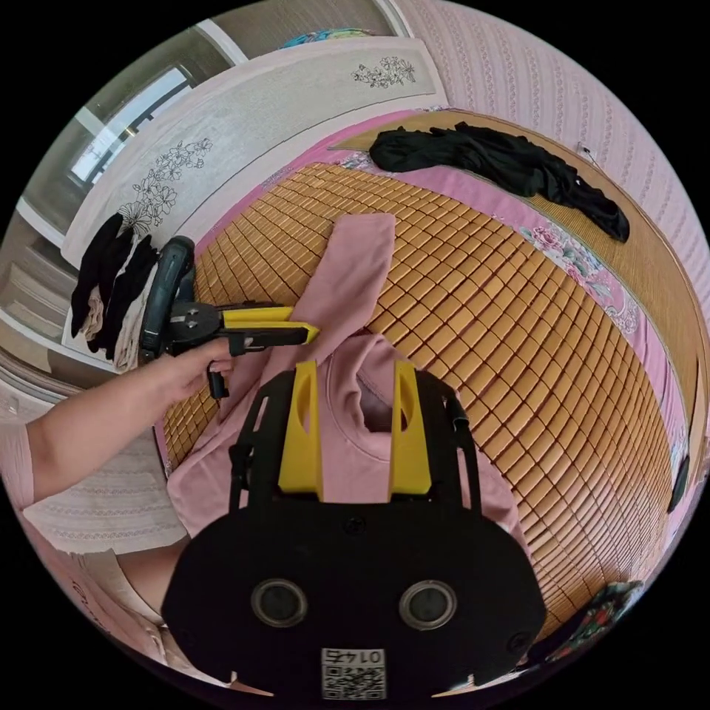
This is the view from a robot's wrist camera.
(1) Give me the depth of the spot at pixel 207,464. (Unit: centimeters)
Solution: Approx. 28.1 centimeters.
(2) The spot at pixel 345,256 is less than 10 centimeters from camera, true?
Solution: No.
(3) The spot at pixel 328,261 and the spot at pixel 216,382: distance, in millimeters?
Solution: Approx. 241 millimeters.
